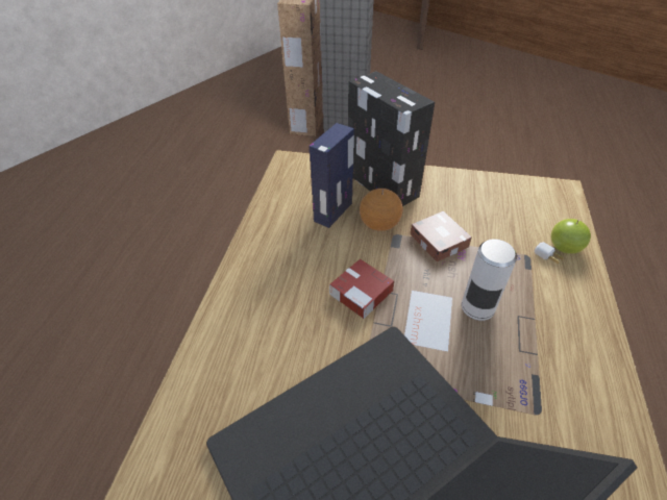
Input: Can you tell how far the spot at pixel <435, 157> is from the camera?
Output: 243.4 centimetres.
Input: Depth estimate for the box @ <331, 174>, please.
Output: 78.3 centimetres.
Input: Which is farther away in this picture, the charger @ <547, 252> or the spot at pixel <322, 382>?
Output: The charger @ <547, 252>.
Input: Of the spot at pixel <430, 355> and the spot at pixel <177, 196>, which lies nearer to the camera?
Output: The spot at pixel <430, 355>.
